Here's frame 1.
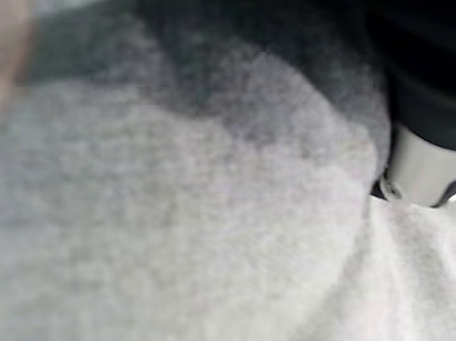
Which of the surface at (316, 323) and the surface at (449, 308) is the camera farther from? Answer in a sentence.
That would be the surface at (449, 308).
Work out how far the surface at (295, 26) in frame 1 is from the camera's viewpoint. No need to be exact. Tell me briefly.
Depth: 74 millimeters.
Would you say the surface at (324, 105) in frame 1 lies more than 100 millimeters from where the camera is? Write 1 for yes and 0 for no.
0
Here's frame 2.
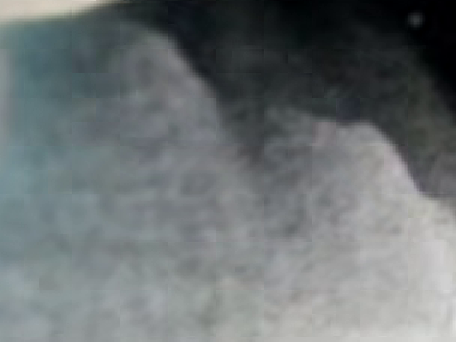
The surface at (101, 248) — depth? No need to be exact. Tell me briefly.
Depth: 65 millimeters.
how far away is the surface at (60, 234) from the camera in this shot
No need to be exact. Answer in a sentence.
It's roughly 65 millimeters from the lens.
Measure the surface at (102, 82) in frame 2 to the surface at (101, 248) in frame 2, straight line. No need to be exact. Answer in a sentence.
They're about 23 millimeters apart.
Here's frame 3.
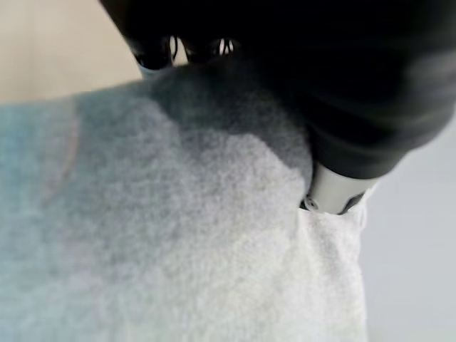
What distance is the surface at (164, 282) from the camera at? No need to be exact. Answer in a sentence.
I'd estimate 67 millimeters.
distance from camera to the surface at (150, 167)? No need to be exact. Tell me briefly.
Somewhere near 71 millimeters.
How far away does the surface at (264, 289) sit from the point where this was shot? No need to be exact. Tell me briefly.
80 millimeters.
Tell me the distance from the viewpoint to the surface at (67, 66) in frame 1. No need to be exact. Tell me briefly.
Depth: 66 millimeters.
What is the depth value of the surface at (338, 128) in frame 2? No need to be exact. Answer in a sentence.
The depth is 71 millimeters.
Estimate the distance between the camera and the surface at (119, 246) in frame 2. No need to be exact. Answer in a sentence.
I'd estimate 65 millimeters.
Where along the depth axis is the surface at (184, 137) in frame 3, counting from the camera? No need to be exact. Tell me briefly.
Roughly 74 millimeters from the viewpoint.
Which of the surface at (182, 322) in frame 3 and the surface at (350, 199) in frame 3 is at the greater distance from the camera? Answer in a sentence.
The surface at (350, 199) in frame 3 sits farther back.
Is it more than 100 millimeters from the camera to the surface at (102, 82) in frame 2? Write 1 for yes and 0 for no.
0
